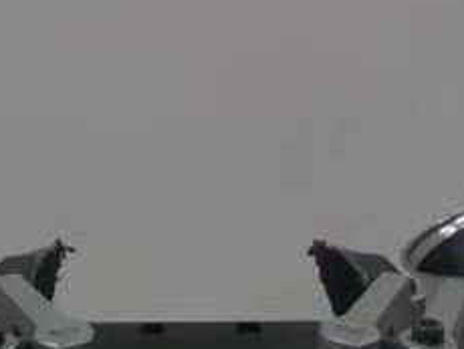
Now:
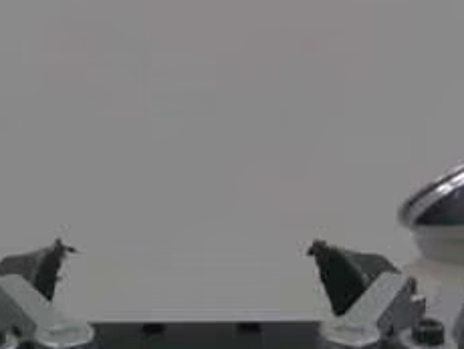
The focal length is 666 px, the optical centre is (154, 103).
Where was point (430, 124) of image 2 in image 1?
[432, 157]
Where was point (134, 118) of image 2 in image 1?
[132, 144]
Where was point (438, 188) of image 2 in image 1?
[441, 230]
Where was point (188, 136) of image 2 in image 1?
[187, 163]
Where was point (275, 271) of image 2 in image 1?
[271, 303]
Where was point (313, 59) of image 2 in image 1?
[315, 89]
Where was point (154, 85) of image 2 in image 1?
[154, 112]
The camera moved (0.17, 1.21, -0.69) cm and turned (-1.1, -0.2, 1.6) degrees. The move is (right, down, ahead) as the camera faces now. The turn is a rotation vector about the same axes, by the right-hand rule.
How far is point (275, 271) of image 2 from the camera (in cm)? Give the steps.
In image 1: (271, 303)
Lens distortion: small
Without the rotation = (271, 303) rotated by (1.1, 0.2, -1.6) degrees = (278, 286)
Disparity in y = 286 − 271 = 15 px
Pixels from centre = 286 − 103 = 183 px
Depth = (focal length × move down − pixels from centre × move ahead) / disparity = (666 × 1.21 − 183 × (-0.69)) / 15 = (805.86 − (-126.27)) / 15 = 932.13 / 15 = 62.1 cm
